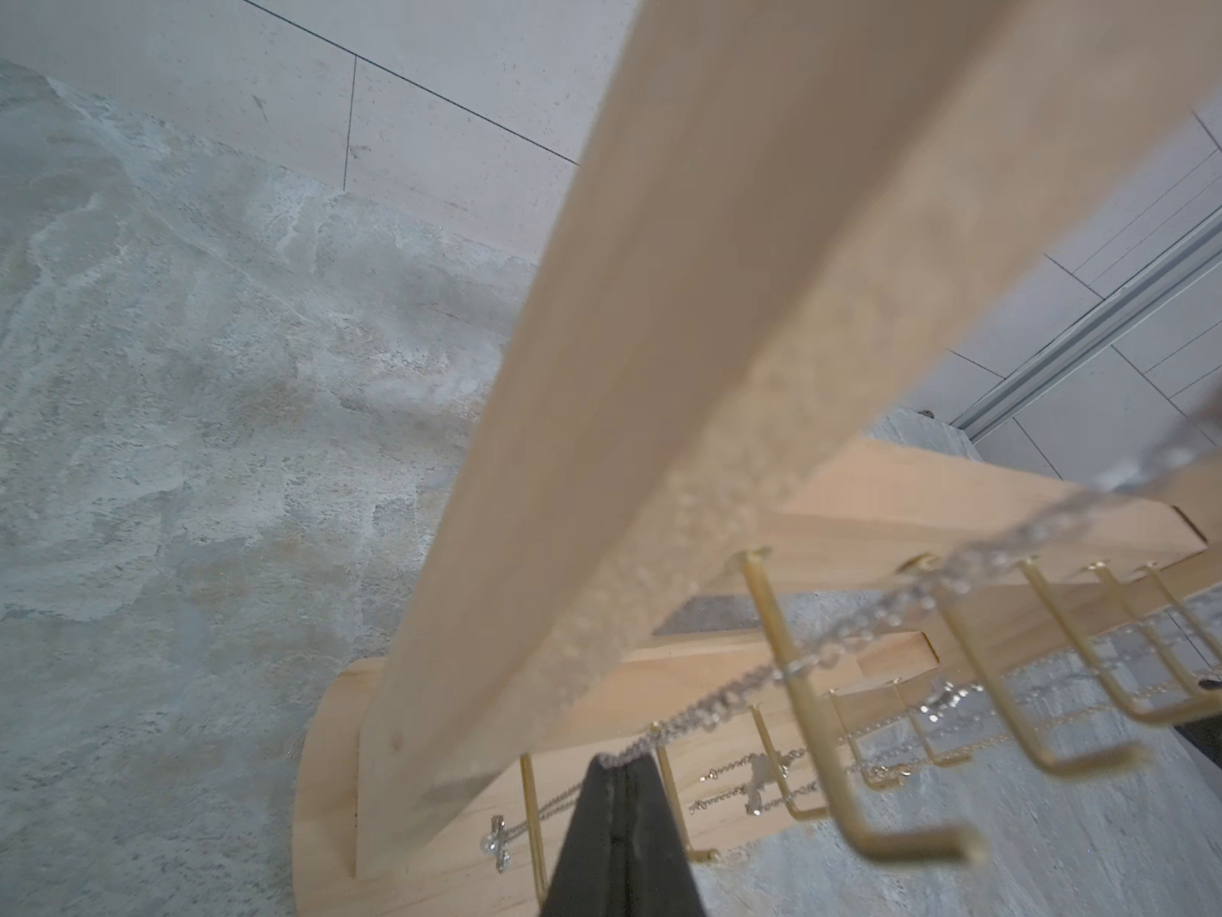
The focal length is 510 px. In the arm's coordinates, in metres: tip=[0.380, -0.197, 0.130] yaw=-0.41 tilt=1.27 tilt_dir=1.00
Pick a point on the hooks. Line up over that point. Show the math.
Hooks: at (827, 761)
Spot straight below the gripper: (465, 876)
Error right in the image: about -0.003 m
Error up in the image: about -0.012 m (measured parallel to the ground, though from here the point appears above the landing spot)
Image right, in the arm's axes = (cos(yaw), sin(yaw)) = (cos(-0.41), sin(-0.41)) = (0.917, -0.399)
Image up, in the arm's axes = (-sin(yaw), cos(yaw)) = (0.399, 0.917)
Move = error right * image right + error up * image up = -0.003 * (0.917, -0.399) + (-0.012) * (0.399, 0.917) = (-0.008, -0.010) m
Goal = tip + move = (0.380, -0.197) + (-0.008, -0.010) = (0.372, -0.207) m
Length of the move = sqrt((-0.008)^2 + (-0.010)^2) = 0.013 m
Already lined up (within 0.02 m)? 0.013 < 0.02, so yes
